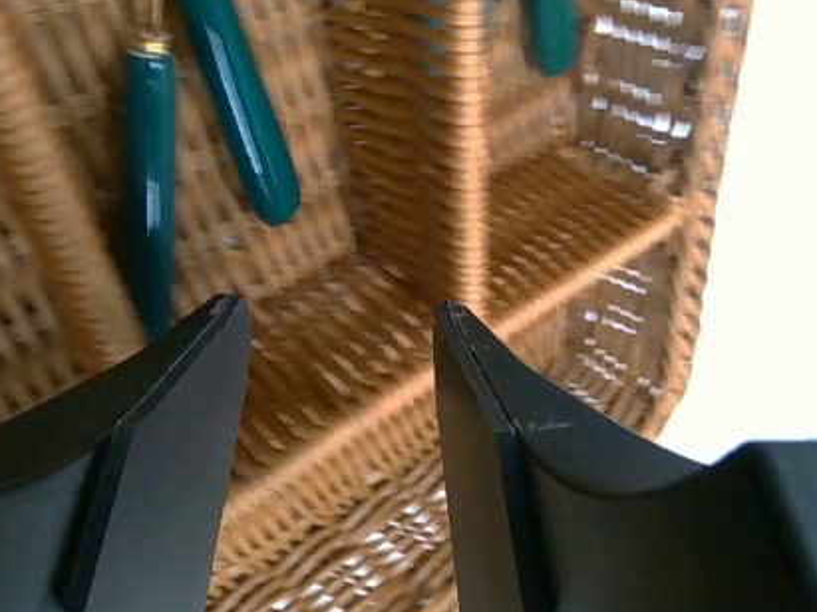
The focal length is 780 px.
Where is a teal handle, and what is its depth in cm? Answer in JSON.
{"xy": [243, 106], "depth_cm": 18.1}
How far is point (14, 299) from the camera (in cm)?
18.1
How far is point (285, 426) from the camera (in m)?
0.190
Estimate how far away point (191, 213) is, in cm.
20.1
